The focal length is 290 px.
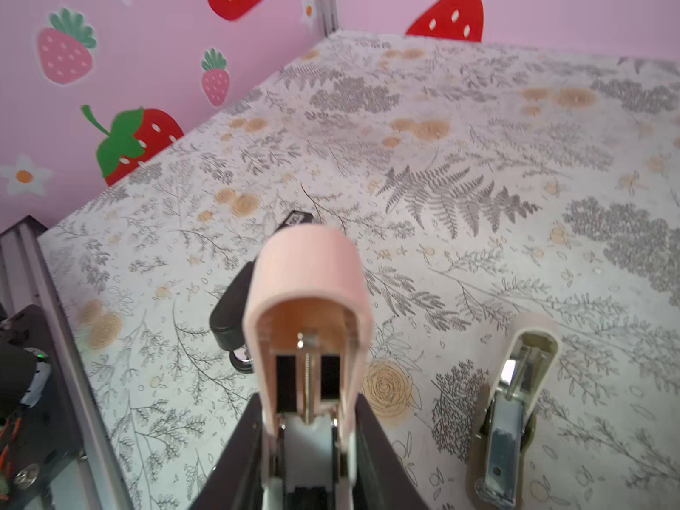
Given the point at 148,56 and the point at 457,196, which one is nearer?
the point at 457,196

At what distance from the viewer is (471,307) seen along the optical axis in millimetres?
252

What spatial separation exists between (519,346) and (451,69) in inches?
17.67

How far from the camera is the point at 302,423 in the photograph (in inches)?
2.99

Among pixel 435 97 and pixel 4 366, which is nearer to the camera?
pixel 4 366

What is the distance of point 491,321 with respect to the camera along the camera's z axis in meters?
0.24

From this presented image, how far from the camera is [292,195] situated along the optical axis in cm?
35.9

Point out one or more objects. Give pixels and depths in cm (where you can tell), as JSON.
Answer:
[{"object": "stapler", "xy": [304, 273]}, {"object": "metal magazine", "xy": [507, 410], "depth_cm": 18.7}]

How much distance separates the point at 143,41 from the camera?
1.415ft

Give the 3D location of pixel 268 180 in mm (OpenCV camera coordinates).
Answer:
(-100, -96, 382)

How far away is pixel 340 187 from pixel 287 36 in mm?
494

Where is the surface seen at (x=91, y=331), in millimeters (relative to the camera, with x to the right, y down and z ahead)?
(-269, 78, 283)

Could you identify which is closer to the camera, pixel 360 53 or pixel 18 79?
pixel 18 79

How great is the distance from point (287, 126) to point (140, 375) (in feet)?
1.23

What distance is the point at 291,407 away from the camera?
0.08 m

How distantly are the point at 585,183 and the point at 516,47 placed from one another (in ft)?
0.99

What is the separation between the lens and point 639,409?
203mm

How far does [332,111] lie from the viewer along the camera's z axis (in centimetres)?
45.6
